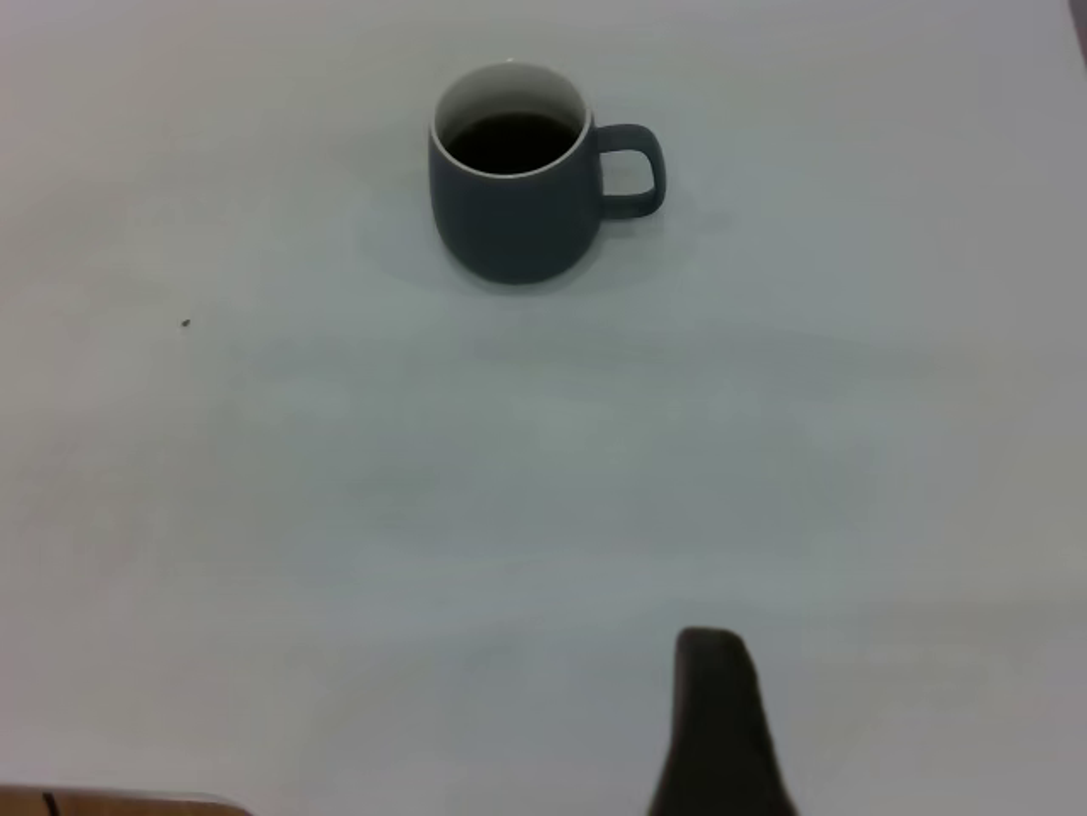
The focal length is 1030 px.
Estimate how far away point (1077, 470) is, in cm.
52.3
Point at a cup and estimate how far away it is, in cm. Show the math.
Location: (510, 213)
Opposite edges: (472, 72), (589, 249)
Apparent span = √((589 - 472)² + (249 - 72)²) = 212 px
True span ≈ 11.3 cm
Depth = focal length · true span / apparent span = 1030 · 11.3 / 212 = 54.9 cm
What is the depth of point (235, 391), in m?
0.551
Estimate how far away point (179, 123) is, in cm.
64.3
